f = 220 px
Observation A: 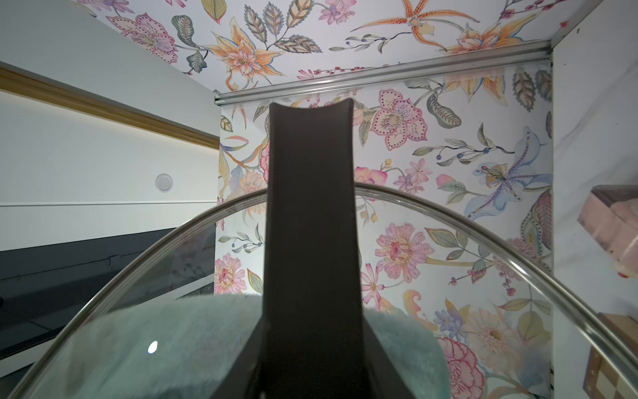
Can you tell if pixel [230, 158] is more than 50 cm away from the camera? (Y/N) Y
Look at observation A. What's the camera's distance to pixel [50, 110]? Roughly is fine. Roughly 120 cm
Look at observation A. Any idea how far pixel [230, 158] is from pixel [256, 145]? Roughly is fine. Roughly 12 cm
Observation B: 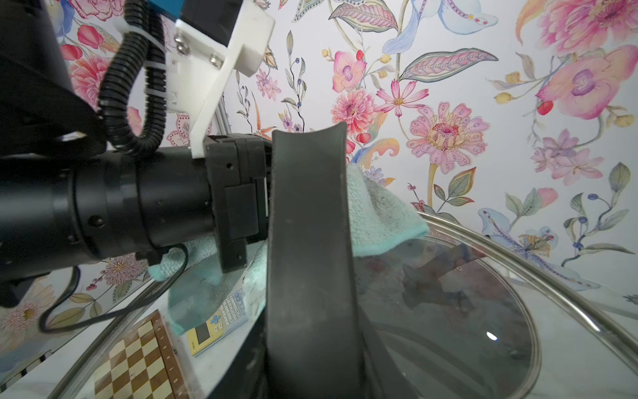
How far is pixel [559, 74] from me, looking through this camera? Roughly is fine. Roughly 36 cm
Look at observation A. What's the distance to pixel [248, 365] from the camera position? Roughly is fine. Roughly 7 cm
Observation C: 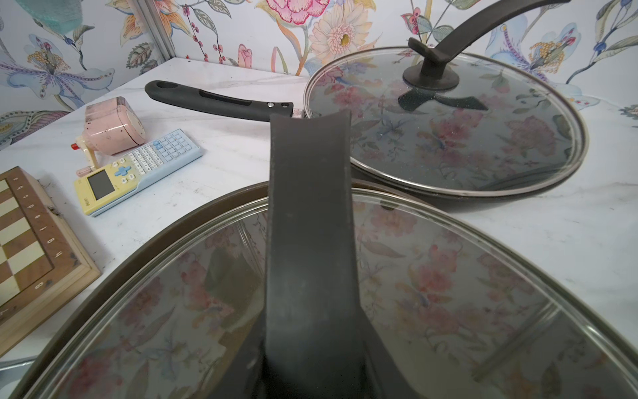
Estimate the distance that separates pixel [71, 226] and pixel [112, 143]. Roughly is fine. Roughly 13 cm
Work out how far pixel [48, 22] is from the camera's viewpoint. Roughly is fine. Roughly 46 cm
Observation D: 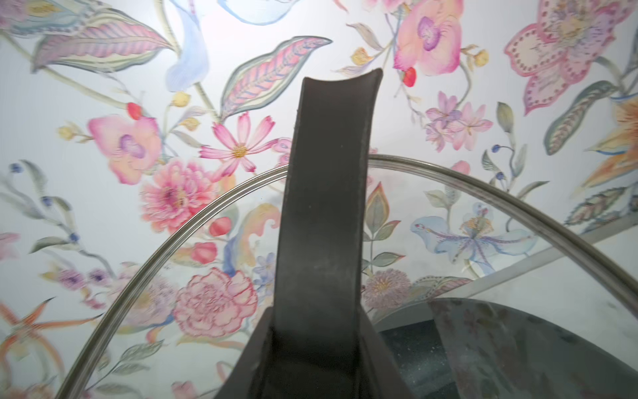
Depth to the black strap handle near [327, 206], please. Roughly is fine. Roughly 8 cm
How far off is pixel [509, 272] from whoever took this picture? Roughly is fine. Roughly 39 cm
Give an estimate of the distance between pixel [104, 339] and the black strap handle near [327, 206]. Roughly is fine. Roughly 13 cm
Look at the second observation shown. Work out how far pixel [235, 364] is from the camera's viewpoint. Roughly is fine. Roughly 7 cm
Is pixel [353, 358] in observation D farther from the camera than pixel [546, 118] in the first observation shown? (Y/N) N
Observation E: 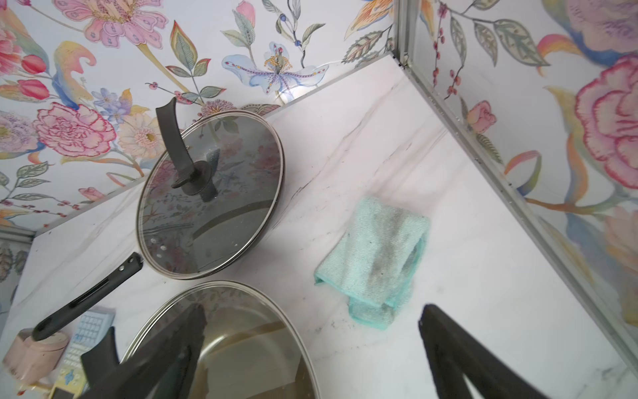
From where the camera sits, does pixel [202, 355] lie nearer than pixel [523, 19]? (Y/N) N
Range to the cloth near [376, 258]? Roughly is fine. Roughly 32 cm
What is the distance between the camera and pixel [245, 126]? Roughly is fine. Roughly 45 cm
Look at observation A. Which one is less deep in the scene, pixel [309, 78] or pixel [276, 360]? Pixel [276, 360]
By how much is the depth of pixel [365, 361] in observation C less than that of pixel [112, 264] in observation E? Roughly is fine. 46 cm
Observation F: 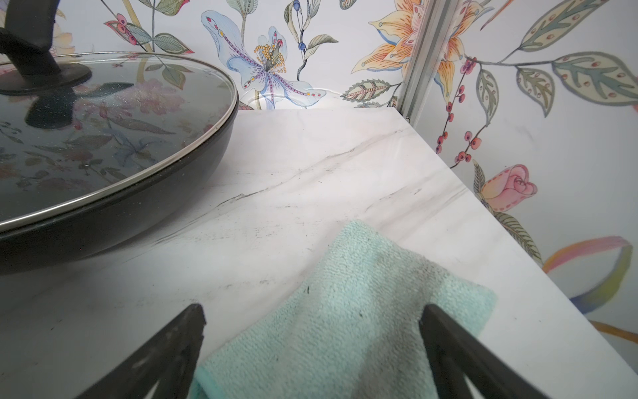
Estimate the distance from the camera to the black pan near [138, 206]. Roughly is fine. Roughly 15 cm
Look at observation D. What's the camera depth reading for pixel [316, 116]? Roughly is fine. Roughly 10 cm
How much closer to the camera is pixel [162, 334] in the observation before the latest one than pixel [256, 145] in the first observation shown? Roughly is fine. 73 cm
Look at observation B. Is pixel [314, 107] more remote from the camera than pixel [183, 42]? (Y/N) Y
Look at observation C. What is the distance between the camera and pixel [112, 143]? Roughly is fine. Roughly 35 cm
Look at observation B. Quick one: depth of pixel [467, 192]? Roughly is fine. Roughly 51 cm
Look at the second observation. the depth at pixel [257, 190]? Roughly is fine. Roughly 12 cm
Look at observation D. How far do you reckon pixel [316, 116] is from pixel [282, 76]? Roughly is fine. Roughly 21 cm
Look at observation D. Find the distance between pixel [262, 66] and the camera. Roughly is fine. Roughly 27 cm
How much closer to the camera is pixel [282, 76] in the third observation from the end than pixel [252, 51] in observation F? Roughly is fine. 12 cm
